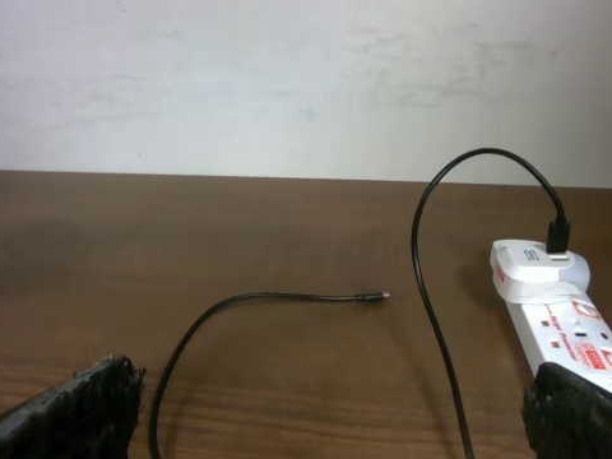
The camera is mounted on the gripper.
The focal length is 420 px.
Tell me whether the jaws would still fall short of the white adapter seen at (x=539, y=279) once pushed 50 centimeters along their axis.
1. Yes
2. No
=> 2
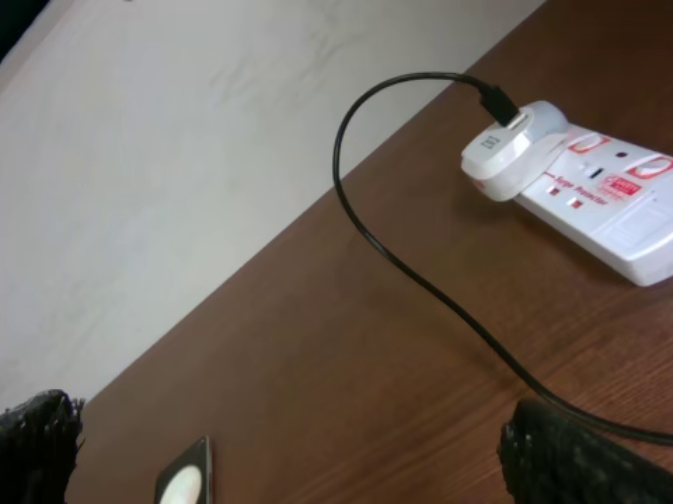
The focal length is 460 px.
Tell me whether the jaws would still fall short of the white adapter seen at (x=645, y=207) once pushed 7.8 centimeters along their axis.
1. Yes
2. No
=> 1
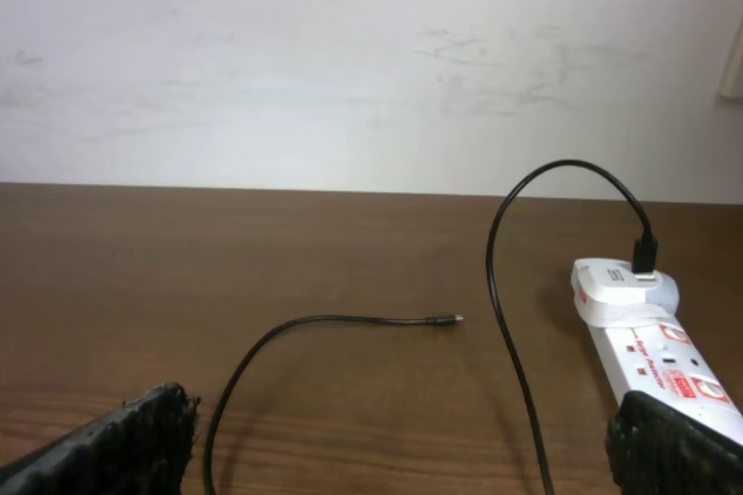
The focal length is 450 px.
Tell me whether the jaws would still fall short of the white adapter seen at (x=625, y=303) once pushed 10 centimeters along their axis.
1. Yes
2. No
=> 1
